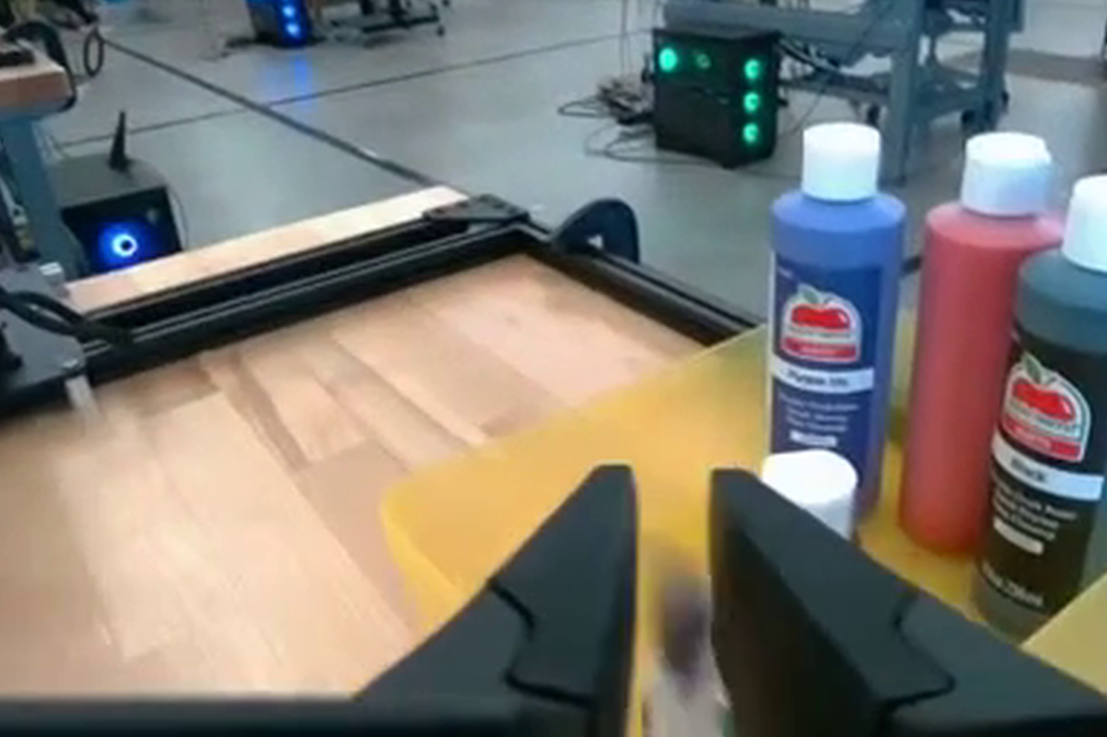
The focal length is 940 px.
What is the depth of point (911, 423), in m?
0.375
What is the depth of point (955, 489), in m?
0.365
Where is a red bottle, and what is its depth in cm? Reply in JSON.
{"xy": [989, 226], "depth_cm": 32.2}
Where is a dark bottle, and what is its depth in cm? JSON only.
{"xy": [1105, 299], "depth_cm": 27.4}
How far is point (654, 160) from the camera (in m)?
3.617
